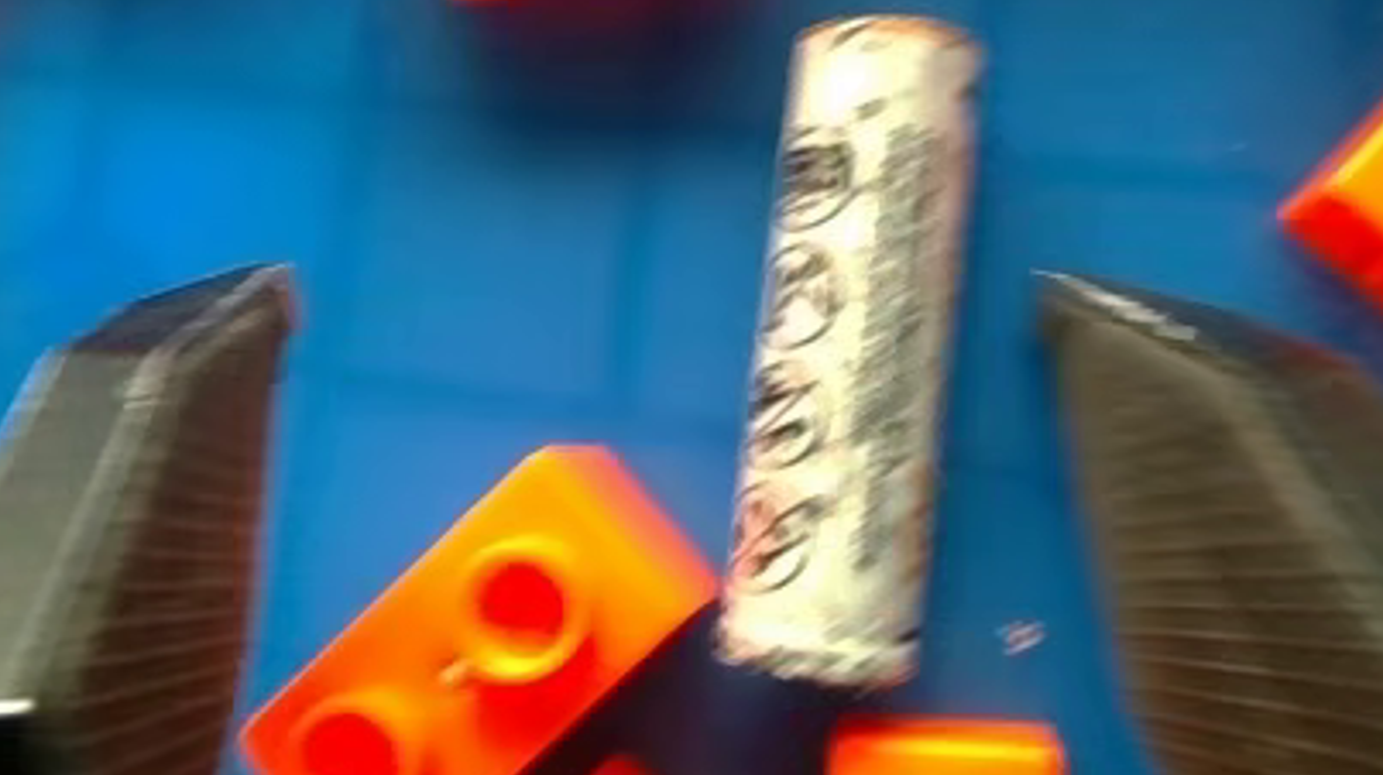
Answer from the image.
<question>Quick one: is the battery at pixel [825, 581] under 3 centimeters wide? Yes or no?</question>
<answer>Yes</answer>
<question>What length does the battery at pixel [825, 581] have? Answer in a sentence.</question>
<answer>The longest visible dimension of the battery at pixel [825, 581] is 4.7 centimeters.</answer>
